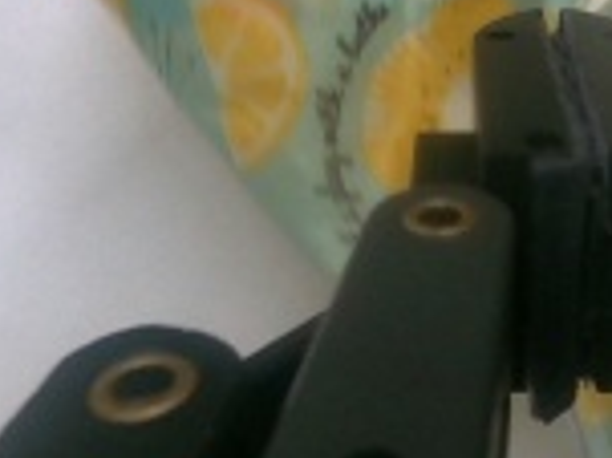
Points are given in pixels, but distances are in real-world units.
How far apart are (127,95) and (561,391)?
0.162 metres

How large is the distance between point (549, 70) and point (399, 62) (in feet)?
0.139

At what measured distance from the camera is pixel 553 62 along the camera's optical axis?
0.101m

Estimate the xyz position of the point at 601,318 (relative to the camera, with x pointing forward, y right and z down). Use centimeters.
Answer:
(8.5, 3.0, 0.9)

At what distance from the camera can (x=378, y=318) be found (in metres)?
0.066

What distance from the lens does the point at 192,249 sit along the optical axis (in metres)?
0.208

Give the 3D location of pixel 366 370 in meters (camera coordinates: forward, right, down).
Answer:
(0.061, 0.004, 0.010)

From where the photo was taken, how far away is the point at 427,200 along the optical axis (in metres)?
0.080

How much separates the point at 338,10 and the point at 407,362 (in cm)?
9.0

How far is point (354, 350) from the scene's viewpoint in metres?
0.064

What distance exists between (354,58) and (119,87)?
10.2 cm

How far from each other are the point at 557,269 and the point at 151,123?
0.154m

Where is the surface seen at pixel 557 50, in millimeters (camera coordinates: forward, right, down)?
(105, 31, -22)

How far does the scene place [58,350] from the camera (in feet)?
0.663

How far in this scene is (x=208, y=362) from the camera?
0.067 meters

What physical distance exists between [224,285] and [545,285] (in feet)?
0.420

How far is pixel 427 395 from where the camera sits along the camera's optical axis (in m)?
0.059

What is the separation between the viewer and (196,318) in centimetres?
20.3
